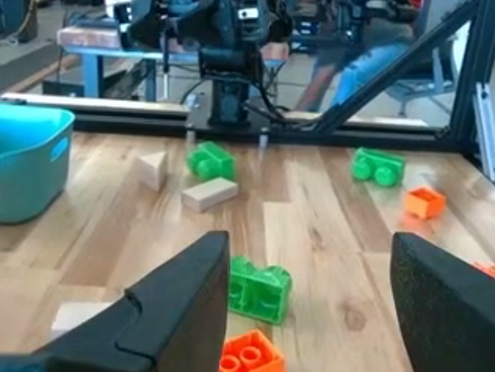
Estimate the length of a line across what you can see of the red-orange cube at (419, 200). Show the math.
Physical span ≈ 4.1 cm
Edges: (407, 194), (441, 211)
Apparent span = √((441 − 407)² + (211 − 194)²) = 38 px
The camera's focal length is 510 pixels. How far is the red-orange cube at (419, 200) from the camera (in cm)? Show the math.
Depth = focal length × physical span ÷ apparent span = 510 × 4.1 ÷ 38 = 55.0 cm
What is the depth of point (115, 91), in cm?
229.4
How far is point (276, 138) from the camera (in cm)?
75.9
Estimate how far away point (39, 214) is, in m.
0.507
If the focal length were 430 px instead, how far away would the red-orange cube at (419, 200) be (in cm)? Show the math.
Depth = focal length × physical span ÷ apparent span = 430 × 4.1 ÷ 38 = 46.4 cm
